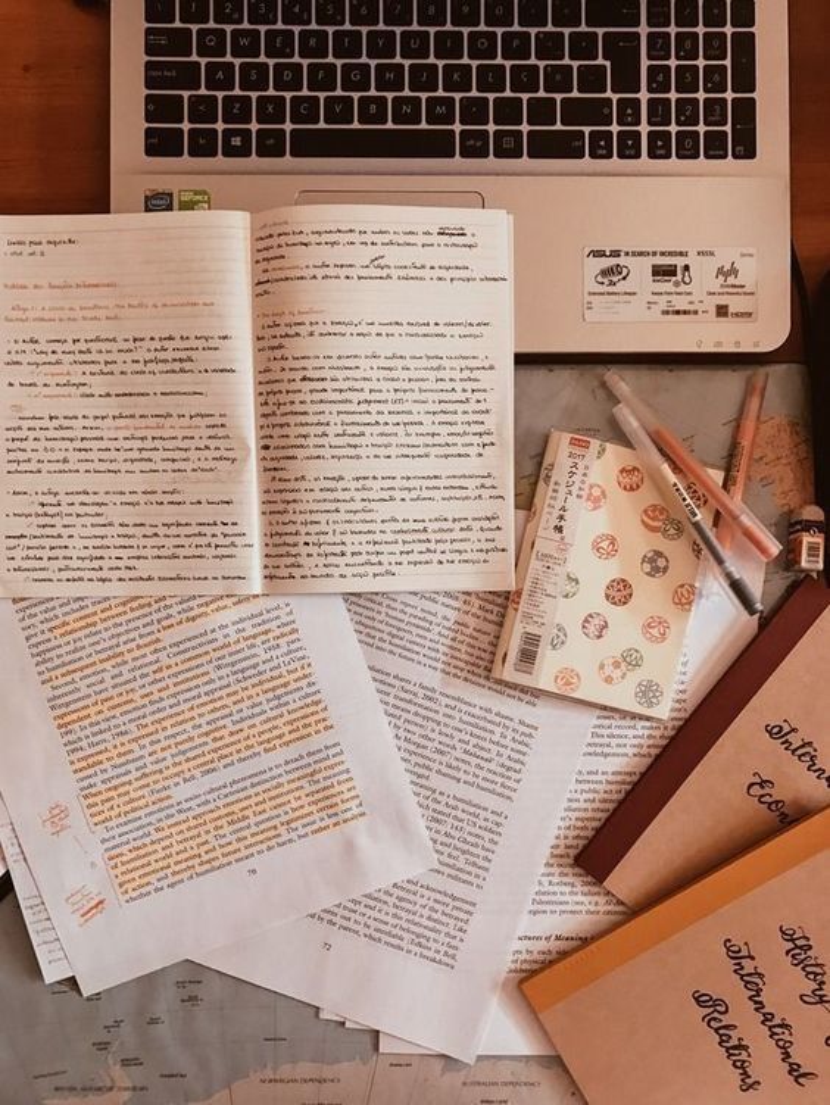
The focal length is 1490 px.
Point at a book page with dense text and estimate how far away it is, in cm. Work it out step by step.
Pixel: (468, 823)
Edges: (389, 1030), (499, 598)
Size in pixels = √((499 − 389)² + (1030 − 598)²) = 446 px
True size ≈ 24.9 cm
Depth = focal length × true size ÷ size in pixels = 1490 × 24.9 ÷ 446 = 83.2 cm
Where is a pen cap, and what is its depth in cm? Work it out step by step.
Pixel: (637, 436)
Edges: (617, 403), (660, 468)
Size in pixels = √((660 − 617)² + (468 − 403)²) = 78 px
True size ≈ 4.3 cm
Depth = focal length × true size ÷ size in pixels = 1490 × 4.3 ÷ 78 = 82.1 cm
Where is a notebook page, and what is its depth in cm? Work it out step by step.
Pixel: (383, 398)
Edges: (377, 209), (392, 589)
Size in pixels = √((392 − 377)² + (589 − 209)²) = 380 px
True size ≈ 20.7 cm
Depth = focal length × true size ÷ size in pixels = 1490 × 20.7 ÷ 380 = 81.2 cm
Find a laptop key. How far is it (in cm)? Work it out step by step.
Pixel: (371, 141)
Edges: (289, 141), (486, 133)
Size in pixels = √((486 − 289)² + (141 − 133)²) = 197 px
True size ≈ 10.7 cm
Depth = focal length × true size ÷ size in pixels = 1490 × 10.7 ÷ 197 = 80.9 cm
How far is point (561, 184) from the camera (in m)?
0.808
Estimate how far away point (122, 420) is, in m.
0.811
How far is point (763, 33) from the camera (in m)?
0.811
